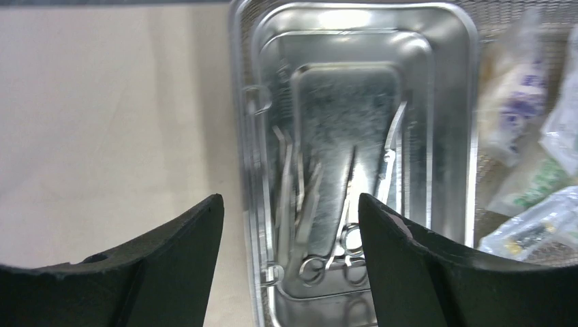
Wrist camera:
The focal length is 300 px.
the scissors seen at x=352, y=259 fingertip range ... 5.7 inches
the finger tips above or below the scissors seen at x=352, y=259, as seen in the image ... above
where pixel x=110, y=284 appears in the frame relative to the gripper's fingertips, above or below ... below
